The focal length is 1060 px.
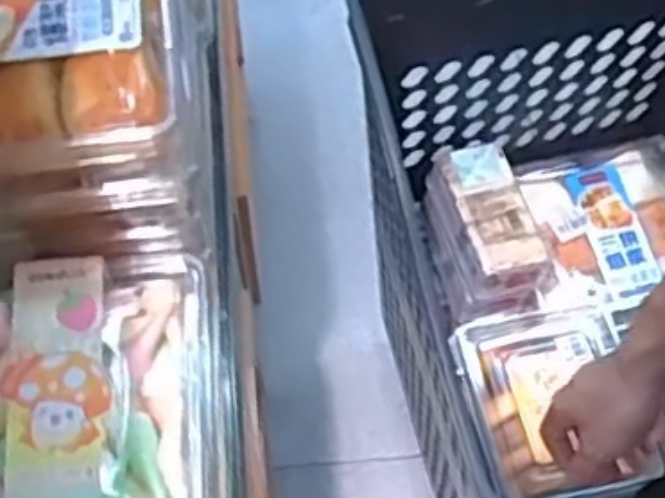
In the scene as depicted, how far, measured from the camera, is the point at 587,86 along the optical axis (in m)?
1.03

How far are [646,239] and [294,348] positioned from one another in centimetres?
45.7

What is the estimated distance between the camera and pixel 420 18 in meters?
0.90

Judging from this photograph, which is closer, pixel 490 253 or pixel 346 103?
pixel 490 253

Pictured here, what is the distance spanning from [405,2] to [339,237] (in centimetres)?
59.6

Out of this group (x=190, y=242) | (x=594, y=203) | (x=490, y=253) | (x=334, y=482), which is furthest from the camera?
(x=334, y=482)

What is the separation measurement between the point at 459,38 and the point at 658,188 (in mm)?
302

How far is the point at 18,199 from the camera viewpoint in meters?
0.67

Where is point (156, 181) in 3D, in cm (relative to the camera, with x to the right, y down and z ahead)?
(-11.1, -4.2, 67.1)

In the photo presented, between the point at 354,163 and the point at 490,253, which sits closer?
the point at 490,253

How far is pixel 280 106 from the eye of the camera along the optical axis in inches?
59.33

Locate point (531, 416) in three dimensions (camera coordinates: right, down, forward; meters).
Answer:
(0.176, 0.148, 0.928)

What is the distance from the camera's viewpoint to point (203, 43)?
0.83m

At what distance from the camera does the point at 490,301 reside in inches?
40.00

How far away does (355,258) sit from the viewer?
142.8cm

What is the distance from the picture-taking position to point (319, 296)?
1360 mm

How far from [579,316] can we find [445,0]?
13.33 inches

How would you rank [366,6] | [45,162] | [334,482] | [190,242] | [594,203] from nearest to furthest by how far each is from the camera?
[45,162], [190,242], [366,6], [594,203], [334,482]

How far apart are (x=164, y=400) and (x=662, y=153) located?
0.66m

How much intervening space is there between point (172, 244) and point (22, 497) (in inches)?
7.65

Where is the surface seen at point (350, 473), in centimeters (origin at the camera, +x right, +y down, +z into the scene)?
(2.2, 27.3, 127.5)

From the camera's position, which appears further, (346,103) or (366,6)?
(346,103)

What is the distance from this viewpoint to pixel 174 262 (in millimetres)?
719
